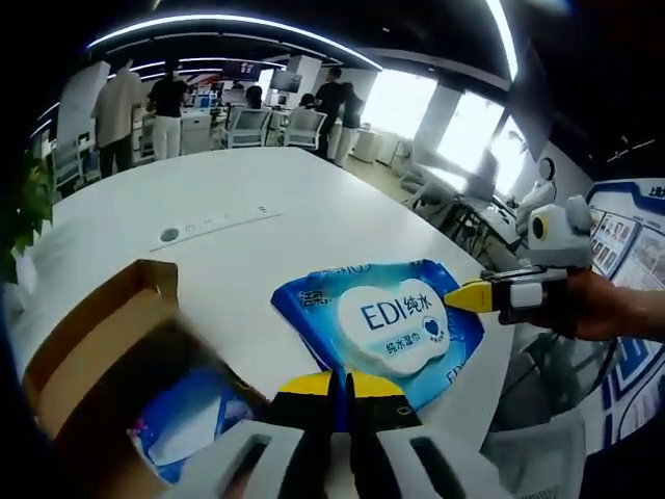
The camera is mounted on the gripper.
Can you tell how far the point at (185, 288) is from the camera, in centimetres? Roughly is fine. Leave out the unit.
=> 25
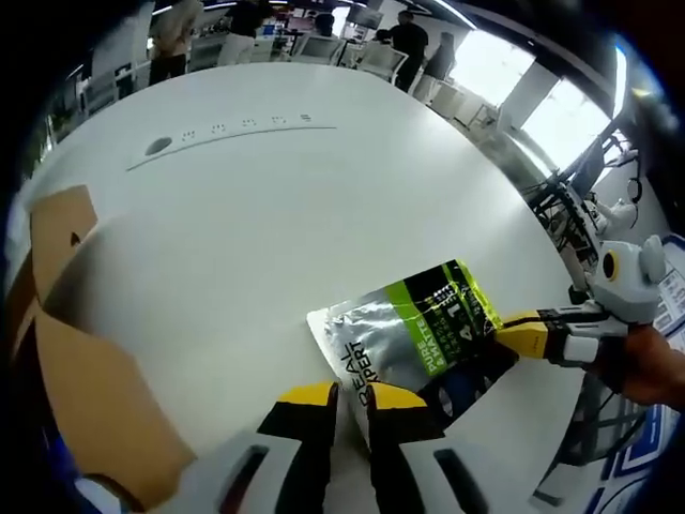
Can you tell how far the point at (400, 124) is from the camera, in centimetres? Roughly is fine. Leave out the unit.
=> 34
